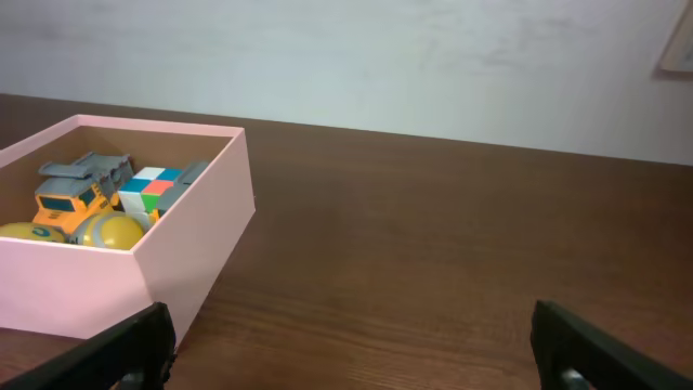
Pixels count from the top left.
farther from camera (the surface at (95, 232) vs the container at pixel (88, 287))	surface at (95, 232)
true distance the container at pixel (88, 287) to the surface at (447, 304) (m)	0.27
the surface at (507, 182) z-depth (m)	0.49
distance between the surface at (342, 271) and the surface at (95, 232) (m)	0.22
camera range to the surface at (373, 199) (m)	0.44
less depth (the surface at (403, 354) vs the surface at (342, 271))	surface at (403, 354)
